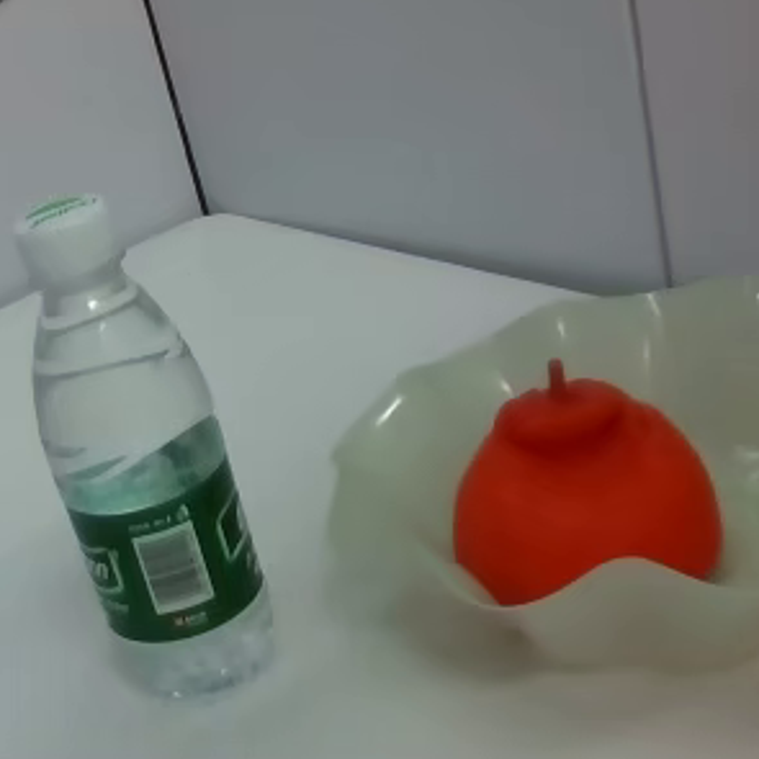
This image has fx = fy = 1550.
the bottle at (x=150, y=497) → the orange at (x=590, y=502) length ... 14 centimetres
length of the bottle at (x=150, y=497) ... 18 centimetres
the bottle at (x=150, y=497) real width ... 6 centimetres
the bottle at (x=150, y=497) z distance from camera ... 51 centimetres
depth reading for the orange at (x=590, y=502) ... 51 centimetres
